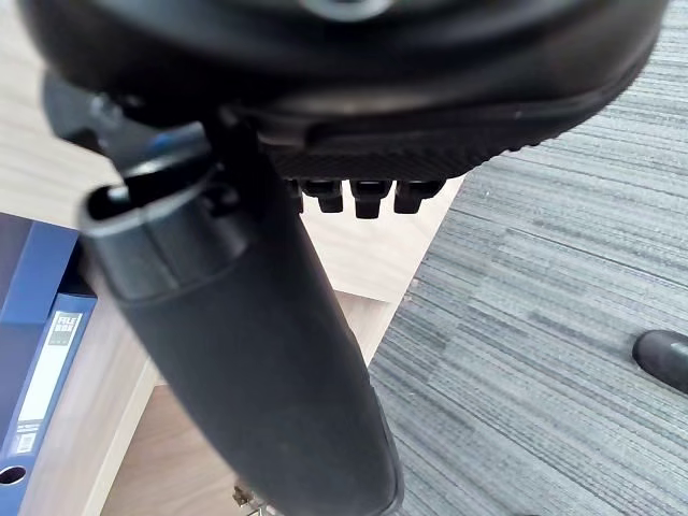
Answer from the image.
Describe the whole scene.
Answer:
A black gripper fills the top and middle of the view, close to the camera. Behind it is light wooden furniture with blue office storage items at the left, and a grey striped carpet covers the floor on the right. Part of a dark rounded object rests on the carpet at the right edge.
I'm trying to tell which is farther from the camera, the folder at <32, 323> or the spot at <648, 372>.
Answer:
the spot at <648, 372>
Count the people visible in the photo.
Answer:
There are zero people visible.
Give me the depth of the spot at <663, 255>.
Answer:
approx. 46 centimetres
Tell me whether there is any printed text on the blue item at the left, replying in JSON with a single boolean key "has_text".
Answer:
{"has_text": true}
